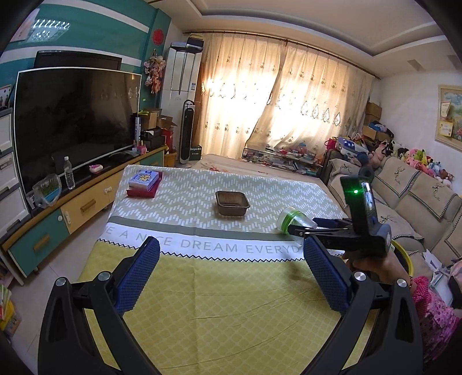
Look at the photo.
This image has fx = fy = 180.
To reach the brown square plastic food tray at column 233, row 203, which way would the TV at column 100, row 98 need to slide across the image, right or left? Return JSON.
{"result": "right"}
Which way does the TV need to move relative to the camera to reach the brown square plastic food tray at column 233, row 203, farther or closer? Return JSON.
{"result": "closer"}
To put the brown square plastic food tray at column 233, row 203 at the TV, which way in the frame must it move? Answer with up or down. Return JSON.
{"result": "up"}
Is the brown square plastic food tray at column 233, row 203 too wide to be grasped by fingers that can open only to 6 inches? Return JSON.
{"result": false}
